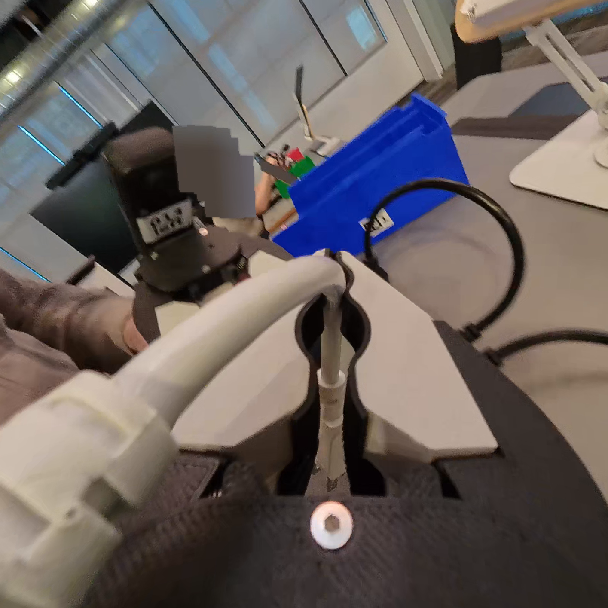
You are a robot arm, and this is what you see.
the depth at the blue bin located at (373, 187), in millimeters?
I'd say 448 millimeters.
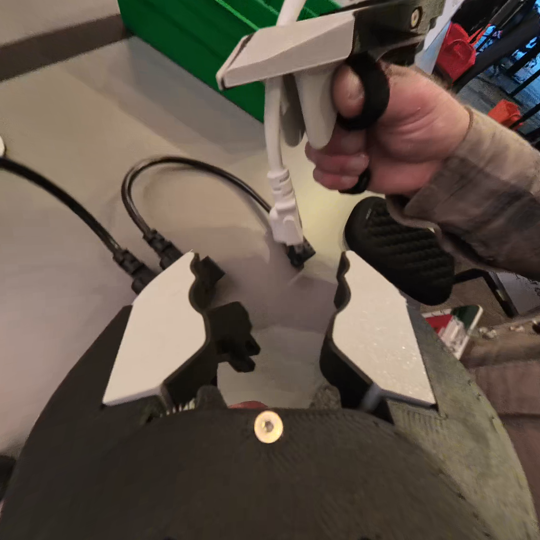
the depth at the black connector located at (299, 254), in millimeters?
I'd say 264 millimeters.
